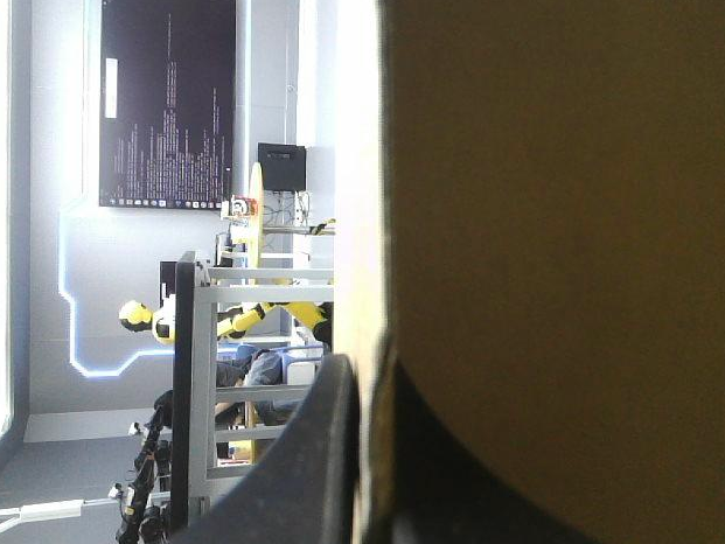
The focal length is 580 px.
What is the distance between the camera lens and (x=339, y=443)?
84 millimetres

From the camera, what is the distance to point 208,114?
377.1cm

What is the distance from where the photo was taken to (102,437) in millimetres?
3983

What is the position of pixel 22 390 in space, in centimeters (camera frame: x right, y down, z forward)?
(-222.3, 77.4, 383.3)

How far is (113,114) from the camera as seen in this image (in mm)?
3656

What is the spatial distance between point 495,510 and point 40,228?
13.825 feet

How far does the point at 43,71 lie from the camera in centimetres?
359.6

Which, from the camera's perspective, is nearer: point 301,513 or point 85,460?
point 301,513

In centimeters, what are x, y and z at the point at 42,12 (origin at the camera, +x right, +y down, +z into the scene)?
(-199.9, -162.8, 354.9)

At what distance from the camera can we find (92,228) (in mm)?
3764

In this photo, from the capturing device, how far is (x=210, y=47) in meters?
3.73

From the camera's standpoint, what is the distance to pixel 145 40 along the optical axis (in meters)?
3.64

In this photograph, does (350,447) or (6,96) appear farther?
(6,96)

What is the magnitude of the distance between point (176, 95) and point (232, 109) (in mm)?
362

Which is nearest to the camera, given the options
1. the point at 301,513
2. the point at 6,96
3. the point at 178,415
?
the point at 301,513

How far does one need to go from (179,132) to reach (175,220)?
22.79 inches

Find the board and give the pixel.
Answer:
(546, 227)

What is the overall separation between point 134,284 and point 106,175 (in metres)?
0.73
